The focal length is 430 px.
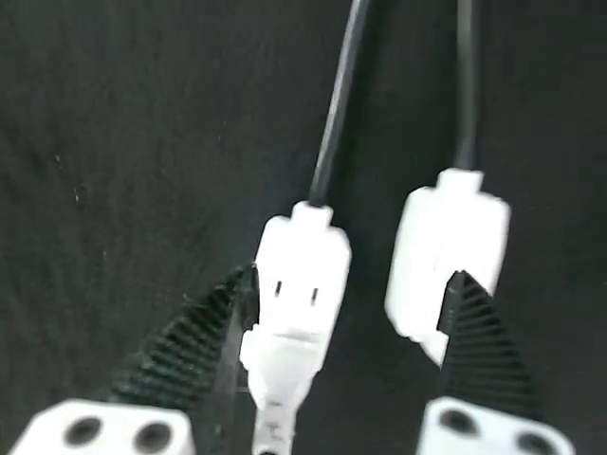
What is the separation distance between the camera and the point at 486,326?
102 millimetres

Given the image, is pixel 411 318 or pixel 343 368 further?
pixel 343 368

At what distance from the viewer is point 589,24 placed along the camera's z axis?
14.4 centimetres

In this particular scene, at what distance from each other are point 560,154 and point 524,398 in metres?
0.10

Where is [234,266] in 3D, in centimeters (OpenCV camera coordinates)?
(-2.3, 1.7, 15.6)

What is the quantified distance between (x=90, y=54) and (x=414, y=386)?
0.17 meters

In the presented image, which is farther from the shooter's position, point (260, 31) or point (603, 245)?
point (603, 245)

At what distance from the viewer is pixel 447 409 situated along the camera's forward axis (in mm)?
75

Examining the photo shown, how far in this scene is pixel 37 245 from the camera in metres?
0.15

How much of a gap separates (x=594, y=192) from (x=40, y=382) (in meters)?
0.22

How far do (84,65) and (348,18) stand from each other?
8.4 cm

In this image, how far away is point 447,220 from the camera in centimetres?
14.2

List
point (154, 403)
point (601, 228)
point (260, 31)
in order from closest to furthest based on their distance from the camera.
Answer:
point (154, 403) < point (260, 31) < point (601, 228)

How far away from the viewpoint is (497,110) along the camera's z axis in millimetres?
149

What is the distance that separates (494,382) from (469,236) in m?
0.06

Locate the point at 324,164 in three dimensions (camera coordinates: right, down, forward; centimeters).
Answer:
(0.9, -1.9, 14.7)

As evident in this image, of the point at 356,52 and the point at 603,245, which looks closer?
the point at 356,52

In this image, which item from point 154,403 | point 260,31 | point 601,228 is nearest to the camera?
point 154,403

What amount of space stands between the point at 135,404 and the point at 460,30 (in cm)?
14.0

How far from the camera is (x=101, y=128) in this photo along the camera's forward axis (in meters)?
0.14

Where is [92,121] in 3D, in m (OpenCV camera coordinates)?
(-0.066, -0.032, 0.140)

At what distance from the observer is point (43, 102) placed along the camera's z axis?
13.7 cm

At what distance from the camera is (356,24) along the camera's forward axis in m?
0.14
